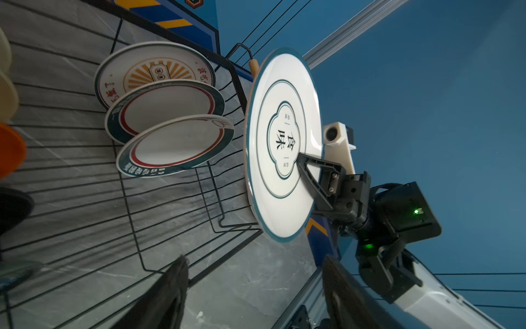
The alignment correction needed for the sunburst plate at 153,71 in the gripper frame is 5.8 in left and 3.0 in up.
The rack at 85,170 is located 12.2 in from the end effector's fingertips.
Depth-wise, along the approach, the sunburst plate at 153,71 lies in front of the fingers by 9.3 in.
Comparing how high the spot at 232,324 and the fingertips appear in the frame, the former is lower.
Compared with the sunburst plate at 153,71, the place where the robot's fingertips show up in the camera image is lower.
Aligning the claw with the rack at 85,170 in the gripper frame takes 9.8 in left and 1.8 in down.
